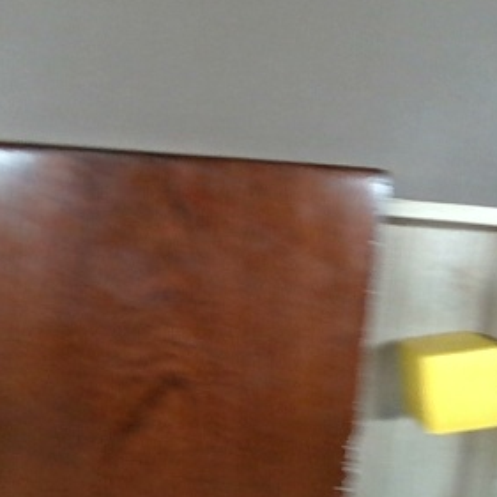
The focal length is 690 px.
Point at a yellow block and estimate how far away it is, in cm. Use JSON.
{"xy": [457, 382], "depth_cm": 40.2}
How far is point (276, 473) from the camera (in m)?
0.367
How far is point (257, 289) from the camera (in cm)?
35.2
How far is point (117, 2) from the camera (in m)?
0.532
